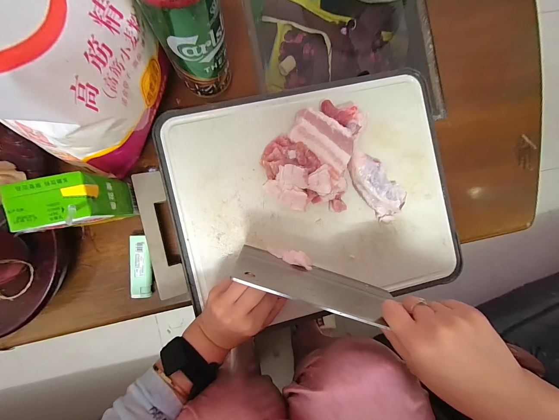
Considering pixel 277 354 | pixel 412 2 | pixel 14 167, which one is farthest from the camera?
pixel 277 354

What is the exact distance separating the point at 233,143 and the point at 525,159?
434mm

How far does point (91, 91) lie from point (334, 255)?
298 millimetres

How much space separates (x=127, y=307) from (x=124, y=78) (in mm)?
274

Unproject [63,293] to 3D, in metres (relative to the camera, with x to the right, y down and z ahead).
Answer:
(-0.275, 0.106, 0.309)

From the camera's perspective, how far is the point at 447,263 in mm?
344

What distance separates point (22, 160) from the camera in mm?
268

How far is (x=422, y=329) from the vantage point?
0.644 feet

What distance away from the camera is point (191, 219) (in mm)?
309

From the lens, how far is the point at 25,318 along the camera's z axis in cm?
26.4

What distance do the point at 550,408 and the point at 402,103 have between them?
0.331 metres

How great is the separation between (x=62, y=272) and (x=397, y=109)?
1.526 feet

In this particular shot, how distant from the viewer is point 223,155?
0.312 meters

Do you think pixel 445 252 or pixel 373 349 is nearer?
pixel 373 349

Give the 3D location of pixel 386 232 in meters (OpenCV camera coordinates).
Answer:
(0.146, 0.030, 0.334)

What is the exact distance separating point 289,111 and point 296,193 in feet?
0.362

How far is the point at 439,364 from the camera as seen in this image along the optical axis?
0.617 feet

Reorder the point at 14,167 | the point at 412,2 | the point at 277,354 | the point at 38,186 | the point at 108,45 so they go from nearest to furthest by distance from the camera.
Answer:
the point at 108,45
the point at 38,186
the point at 14,167
the point at 412,2
the point at 277,354

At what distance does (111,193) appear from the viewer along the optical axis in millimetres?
253

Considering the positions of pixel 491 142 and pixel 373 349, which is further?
pixel 491 142

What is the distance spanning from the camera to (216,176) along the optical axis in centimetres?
31.4

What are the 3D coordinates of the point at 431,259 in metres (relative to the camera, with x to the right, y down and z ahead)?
(0.214, 0.069, 0.341)

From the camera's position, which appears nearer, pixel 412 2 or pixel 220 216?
pixel 220 216
